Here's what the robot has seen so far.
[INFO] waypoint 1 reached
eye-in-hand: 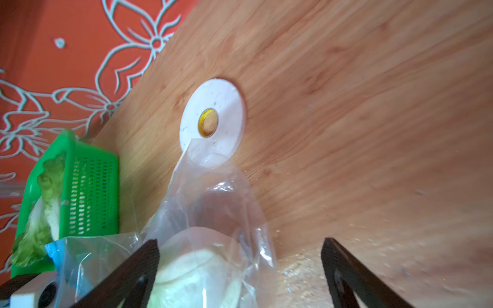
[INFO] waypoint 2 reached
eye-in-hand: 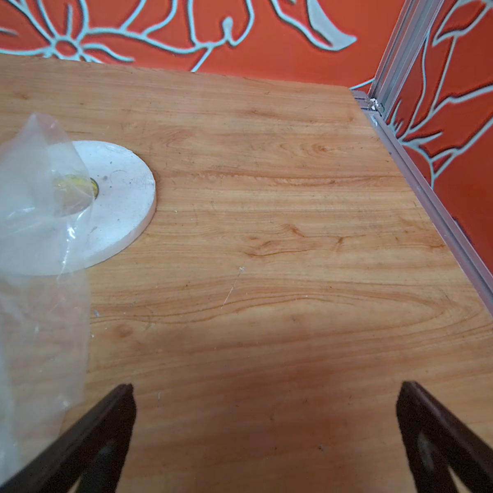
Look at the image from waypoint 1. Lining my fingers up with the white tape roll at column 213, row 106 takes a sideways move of 4.3 cm left.
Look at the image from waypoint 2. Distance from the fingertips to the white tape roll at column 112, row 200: 18.3 cm.
